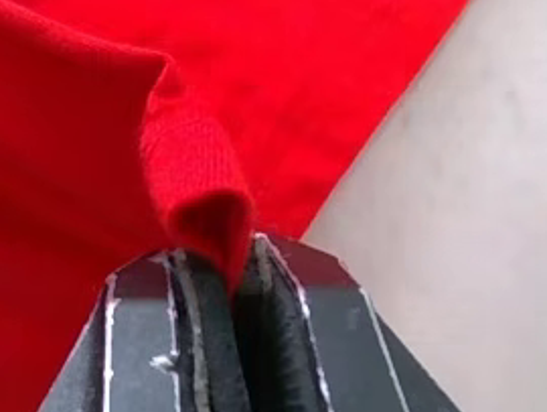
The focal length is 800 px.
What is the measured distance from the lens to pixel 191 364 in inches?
2.68

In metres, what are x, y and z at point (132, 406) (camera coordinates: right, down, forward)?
(-0.011, 0.016, 0.063)

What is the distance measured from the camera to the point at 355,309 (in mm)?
75

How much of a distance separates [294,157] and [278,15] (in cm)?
3.4

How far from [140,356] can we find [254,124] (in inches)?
3.59

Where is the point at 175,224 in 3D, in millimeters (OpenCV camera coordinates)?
(-11, 2, 85)

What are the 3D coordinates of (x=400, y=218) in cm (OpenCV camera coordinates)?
(2.3, 0.2, 15.5)

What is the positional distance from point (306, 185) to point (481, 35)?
0.174 feet

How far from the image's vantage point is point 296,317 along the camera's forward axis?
0.243ft

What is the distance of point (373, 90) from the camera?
162mm

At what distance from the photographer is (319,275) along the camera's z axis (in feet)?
0.259

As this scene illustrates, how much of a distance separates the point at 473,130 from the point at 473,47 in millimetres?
20

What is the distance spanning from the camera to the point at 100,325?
70 millimetres

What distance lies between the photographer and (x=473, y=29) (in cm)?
17.3

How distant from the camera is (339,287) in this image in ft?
0.254

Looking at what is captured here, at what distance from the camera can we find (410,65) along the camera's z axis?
167mm
